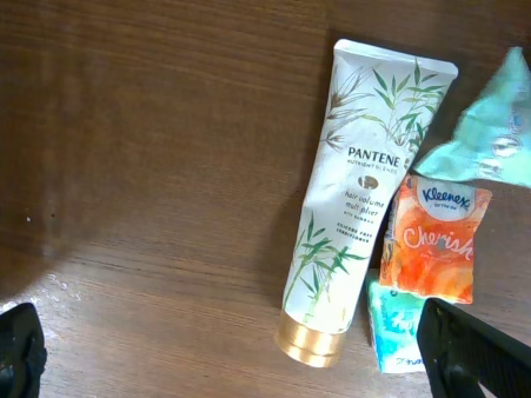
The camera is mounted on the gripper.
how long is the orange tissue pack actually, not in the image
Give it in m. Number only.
0.072
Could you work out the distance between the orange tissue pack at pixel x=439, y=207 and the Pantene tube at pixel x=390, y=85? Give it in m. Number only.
0.083
